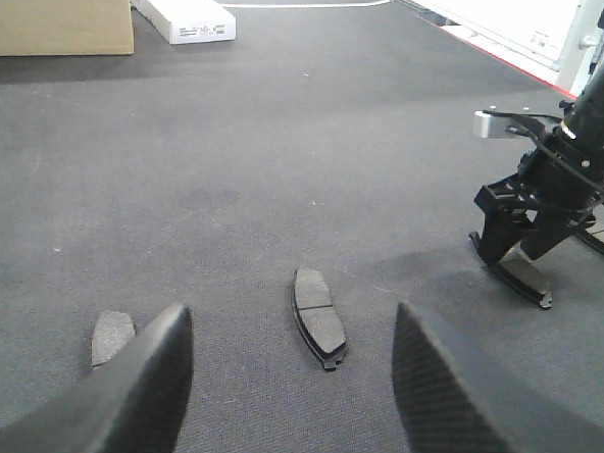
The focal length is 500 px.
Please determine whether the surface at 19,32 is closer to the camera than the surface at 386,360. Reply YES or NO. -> NO.
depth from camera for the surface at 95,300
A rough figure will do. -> 0.45 m.
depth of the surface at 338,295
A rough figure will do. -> 0.48 m.
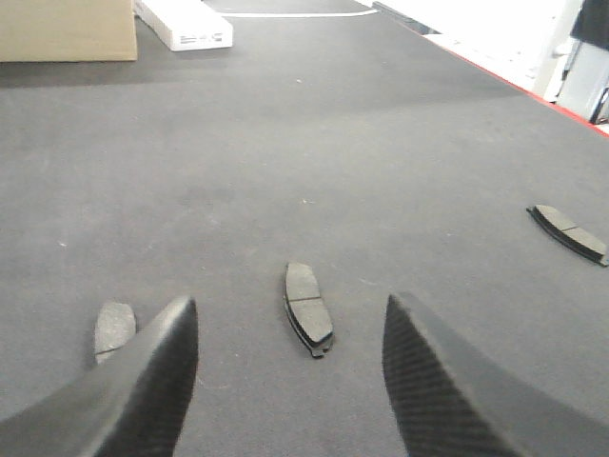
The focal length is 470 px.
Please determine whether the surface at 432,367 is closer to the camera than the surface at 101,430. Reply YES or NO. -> NO.
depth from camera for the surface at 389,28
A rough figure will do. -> 1.33 m.
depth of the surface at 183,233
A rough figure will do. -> 0.52 m.
